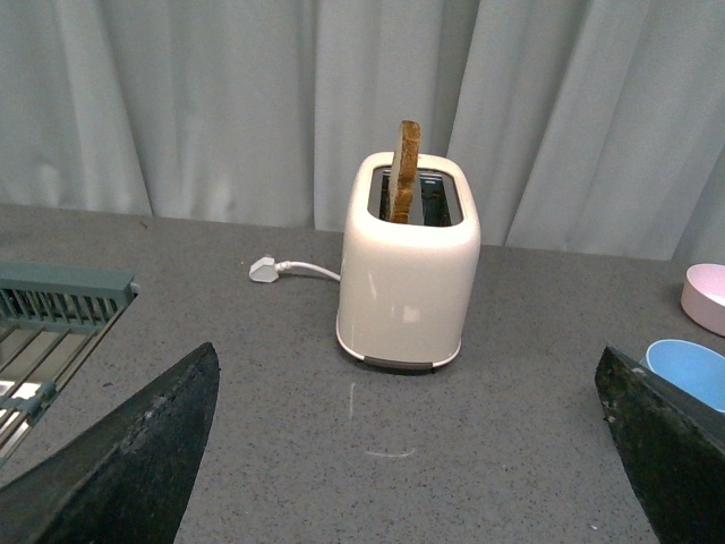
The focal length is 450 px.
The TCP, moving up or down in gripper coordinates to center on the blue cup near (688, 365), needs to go 8.0 inches down.
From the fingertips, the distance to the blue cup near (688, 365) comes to 16.6 inches.
